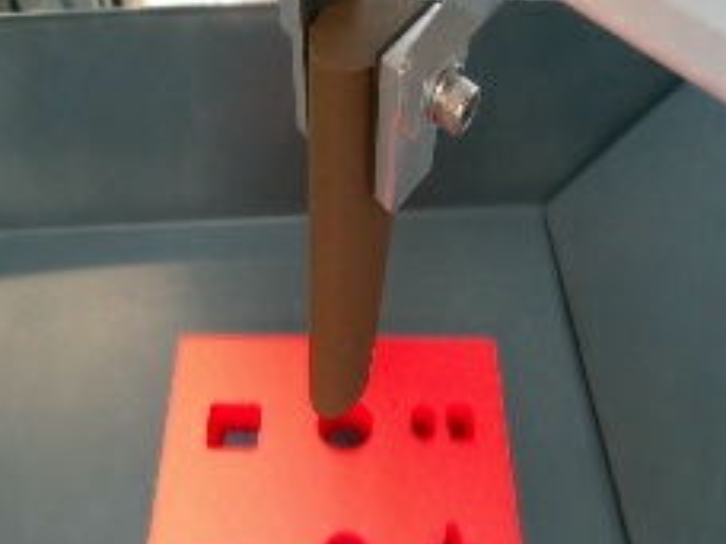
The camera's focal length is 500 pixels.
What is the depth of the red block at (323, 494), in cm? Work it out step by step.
True size ≈ 22.7 cm
Opposite edges: (157, 494), (514, 494)
Size in the image = 514 - 157 = 357 px
Distance = focal length × true size / size in the image = 500 × 22.7 / 357 = 31.8 cm
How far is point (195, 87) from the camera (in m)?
0.390
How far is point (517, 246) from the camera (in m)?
0.454
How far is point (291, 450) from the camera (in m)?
0.326
